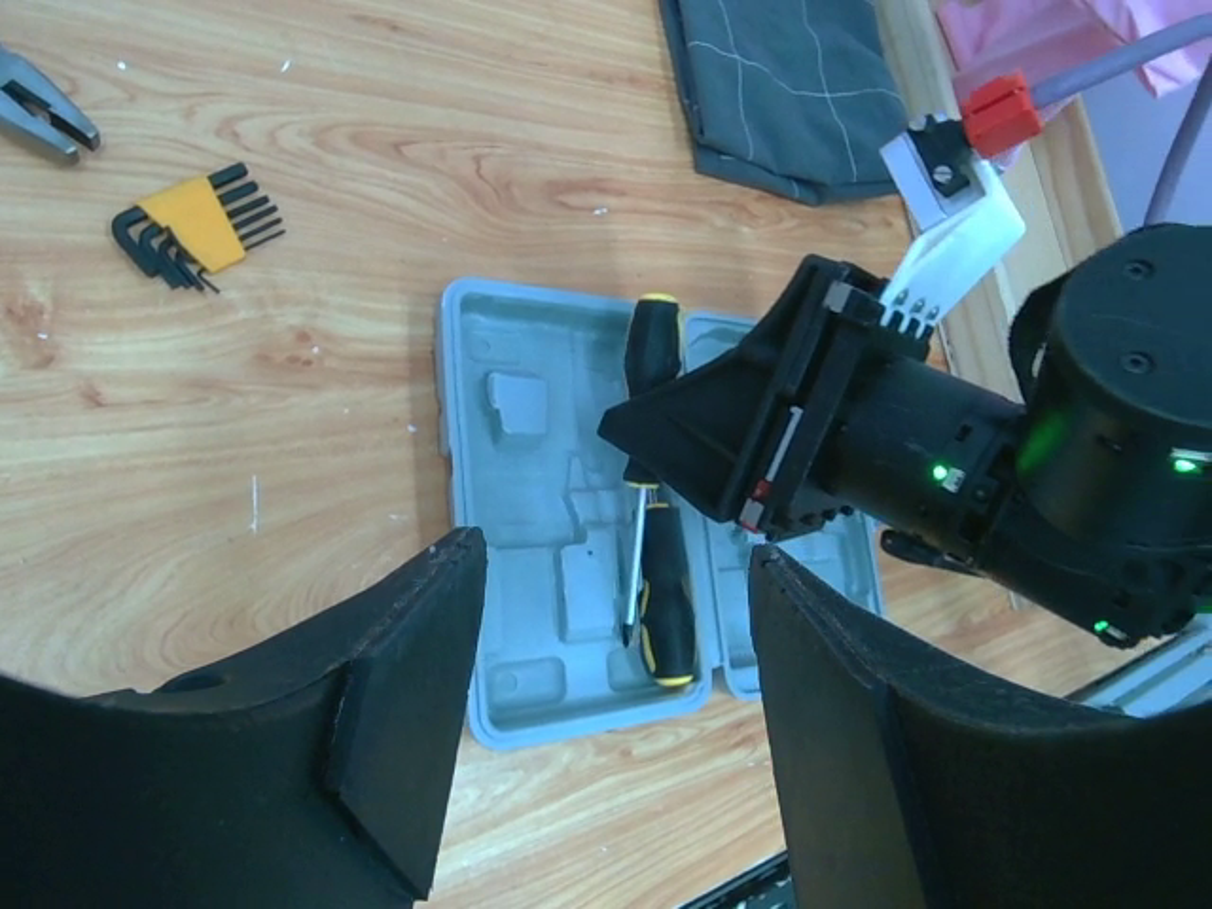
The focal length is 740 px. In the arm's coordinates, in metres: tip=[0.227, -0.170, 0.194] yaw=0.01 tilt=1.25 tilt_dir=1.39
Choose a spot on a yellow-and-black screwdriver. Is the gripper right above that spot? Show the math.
Yellow-and-black screwdriver: pixel (658, 605)
Where the gripper would land: (383, 626)
Gap right in the picture: about 0.118 m
Gap up in the picture: about 0.018 m
Picture right, in the arm's axes = (cos(yaw), sin(yaw)) = (cos(0.01), sin(0.01)) = (1.000, 0.010)
Picture up, in the arm's axes = (-sin(yaw), cos(yaw)) = (-0.010, 1.000)
Move = gap right * picture right + gap up * picture up = 0.118 * (1.000, 0.010) + 0.018 * (-0.010, 1.000) = (0.118, 0.019) m
New position = tip + move = (0.227, -0.170) + (0.118, 0.019) = (0.345, -0.151) m
Distance to move = sqrt(0.118^2 + 0.019^2) = 0.120 m
Lined up (within 0.02 m)? 0.120 >= 0.02, so no
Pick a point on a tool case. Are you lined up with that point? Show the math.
Tool case: pixel (527, 355)
Where the gripper would land: (383, 626)
Gap right in the picture: about 0.050 m
Gap up in the picture: about 0.132 m
Picture right, in the arm's axes = (cos(yaw), sin(yaw)) = (cos(0.01), sin(0.01)) = (1.000, 0.010)
Picture up, in the arm's axes = (-sin(yaw), cos(yaw)) = (-0.010, 1.000)
Move = gap right * picture right + gap up * picture up = 0.050 * (1.000, 0.010) + 0.132 * (-0.010, 1.000) = (0.049, 0.133) m
New position = tip + move = (0.227, -0.170) + (0.049, 0.133) = (0.276, -0.037) m
Distance to move = sqrt(0.049^2 + 0.133^2) = 0.142 m
Lined up (within 0.02 m)? 0.142 >= 0.02, so no
